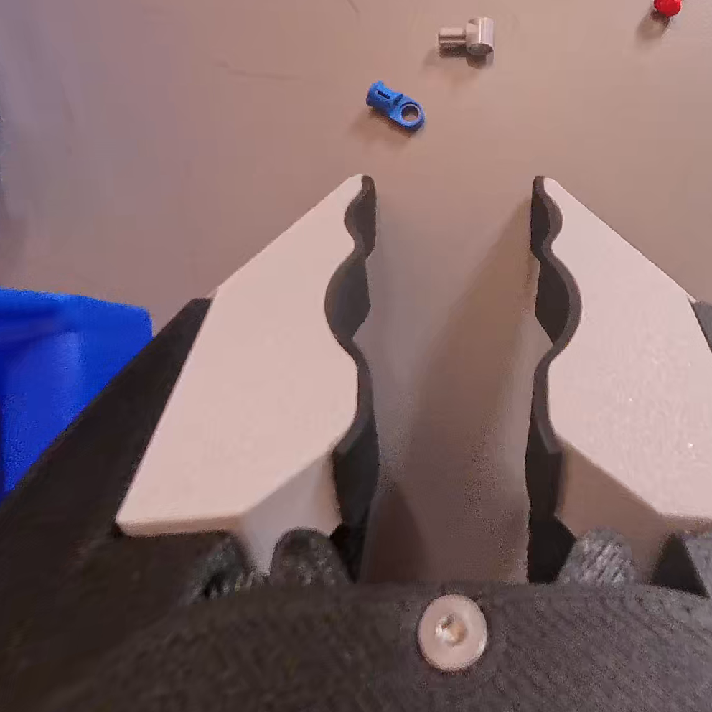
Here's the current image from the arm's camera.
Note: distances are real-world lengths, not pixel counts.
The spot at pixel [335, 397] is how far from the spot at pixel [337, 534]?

about 0.079 m

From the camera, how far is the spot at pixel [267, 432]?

about 0.078 m

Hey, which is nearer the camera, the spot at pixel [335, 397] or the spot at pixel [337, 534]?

the spot at pixel [335, 397]

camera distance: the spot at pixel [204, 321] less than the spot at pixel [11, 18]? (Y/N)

Y

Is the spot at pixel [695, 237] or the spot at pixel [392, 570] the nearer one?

the spot at pixel [695, 237]

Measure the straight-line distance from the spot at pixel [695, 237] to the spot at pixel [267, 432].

about 0.120 m

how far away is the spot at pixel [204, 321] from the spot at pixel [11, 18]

about 0.152 m

